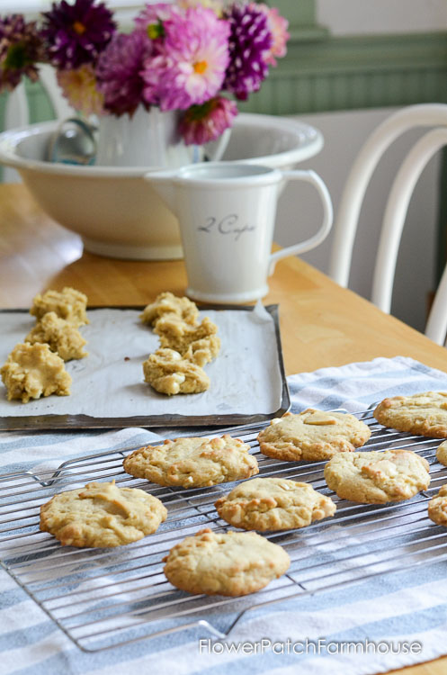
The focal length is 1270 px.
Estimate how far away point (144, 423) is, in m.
1.096
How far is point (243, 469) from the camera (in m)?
0.976
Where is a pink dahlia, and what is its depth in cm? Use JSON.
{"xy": [188, 60], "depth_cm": 131.6}
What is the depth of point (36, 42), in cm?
140.4
